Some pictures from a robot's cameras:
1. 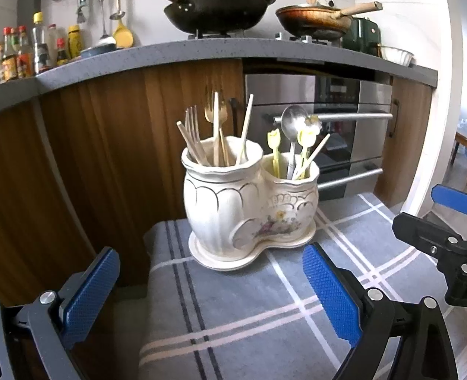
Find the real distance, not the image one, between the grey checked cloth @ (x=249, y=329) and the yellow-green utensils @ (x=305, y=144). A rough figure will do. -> 239mm
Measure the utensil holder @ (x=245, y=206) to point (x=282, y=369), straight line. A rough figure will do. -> 179mm
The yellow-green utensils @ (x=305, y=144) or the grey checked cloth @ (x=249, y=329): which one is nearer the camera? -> the grey checked cloth
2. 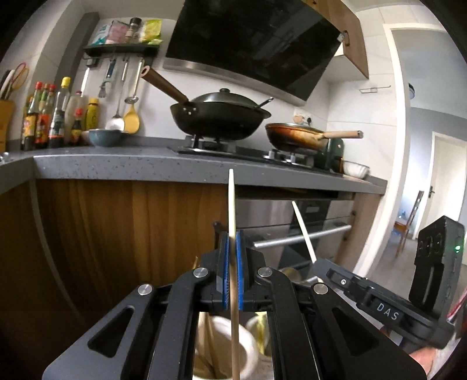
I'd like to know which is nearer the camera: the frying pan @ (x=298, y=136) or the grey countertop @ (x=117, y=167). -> the grey countertop
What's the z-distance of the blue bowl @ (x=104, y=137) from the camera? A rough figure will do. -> 450mm
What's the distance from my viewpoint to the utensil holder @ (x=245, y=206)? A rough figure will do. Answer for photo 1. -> 231mm
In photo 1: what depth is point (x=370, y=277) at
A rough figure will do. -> 265mm
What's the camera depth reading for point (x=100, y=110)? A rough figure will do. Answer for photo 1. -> 404mm
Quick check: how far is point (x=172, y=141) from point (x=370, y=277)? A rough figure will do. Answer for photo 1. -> 467mm
